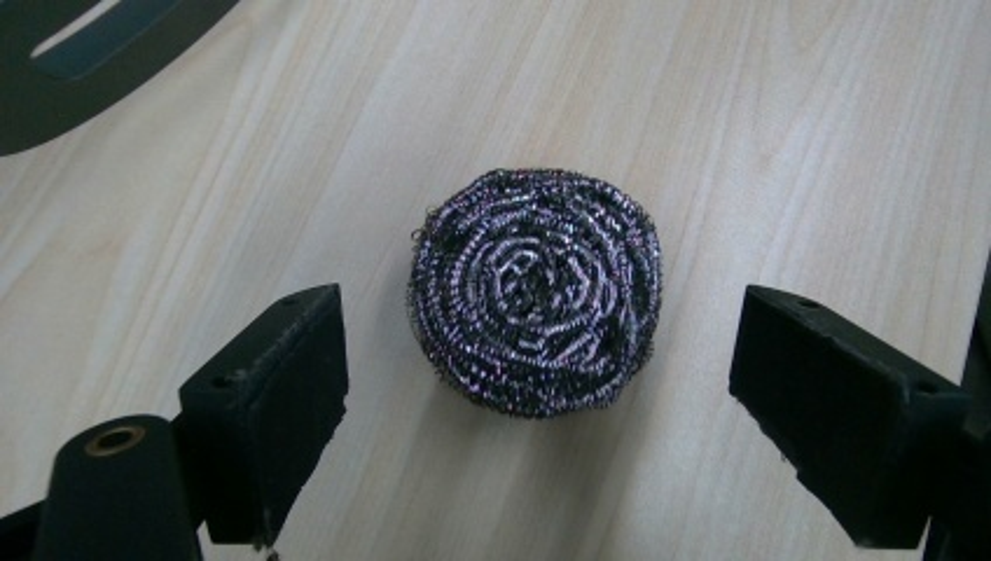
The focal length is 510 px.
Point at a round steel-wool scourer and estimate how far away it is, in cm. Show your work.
Location: (536, 288)
Opposite edges: (410, 293), (660, 293)
Size in pixels = 660 - 410 = 250 px
True size ≈ 5.4 cm
Distance from the camera = focal length × true size / size in pixels = 510 × 5.4 / 250 = 11.0 cm
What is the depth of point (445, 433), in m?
0.138
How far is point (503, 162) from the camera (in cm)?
15.2
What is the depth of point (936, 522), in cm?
6.9
